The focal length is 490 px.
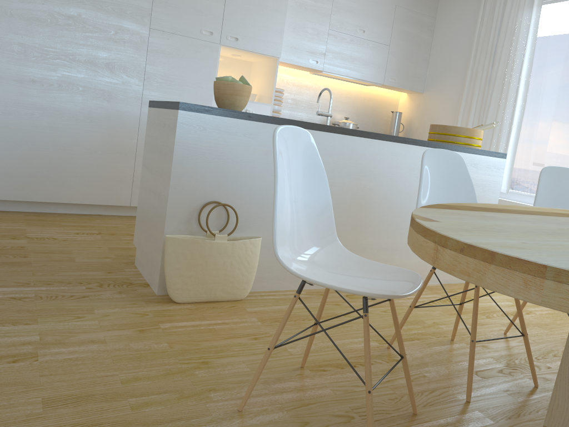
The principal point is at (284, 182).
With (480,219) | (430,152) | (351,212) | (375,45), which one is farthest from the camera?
(375,45)

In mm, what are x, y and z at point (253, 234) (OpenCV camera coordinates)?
(-165, 277, 2623)

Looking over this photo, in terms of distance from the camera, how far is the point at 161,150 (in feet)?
8.33

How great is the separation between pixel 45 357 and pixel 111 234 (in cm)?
184

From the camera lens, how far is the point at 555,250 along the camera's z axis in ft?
3.00

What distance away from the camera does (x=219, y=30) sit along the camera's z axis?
4206 mm

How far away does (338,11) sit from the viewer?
16.3 feet

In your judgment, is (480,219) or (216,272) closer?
(480,219)

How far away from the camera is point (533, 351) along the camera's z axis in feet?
7.79

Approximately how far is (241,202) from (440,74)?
12.3ft

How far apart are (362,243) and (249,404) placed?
5.16 feet

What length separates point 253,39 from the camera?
172 inches

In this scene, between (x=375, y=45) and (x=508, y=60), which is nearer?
(x=508, y=60)

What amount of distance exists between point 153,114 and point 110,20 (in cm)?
149

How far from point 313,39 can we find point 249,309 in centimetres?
325

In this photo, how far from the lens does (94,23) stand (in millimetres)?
3733

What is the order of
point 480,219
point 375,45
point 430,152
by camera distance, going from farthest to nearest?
point 375,45
point 430,152
point 480,219

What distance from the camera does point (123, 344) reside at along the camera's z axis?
6.10 feet

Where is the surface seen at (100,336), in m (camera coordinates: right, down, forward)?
(-0.71, 0.59, 1.90)

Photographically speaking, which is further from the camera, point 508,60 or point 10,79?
point 508,60

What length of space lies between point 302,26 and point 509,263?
14.2 feet

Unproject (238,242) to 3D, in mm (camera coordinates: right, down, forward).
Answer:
(-227, 298, 2430)

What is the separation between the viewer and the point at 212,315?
2261 mm
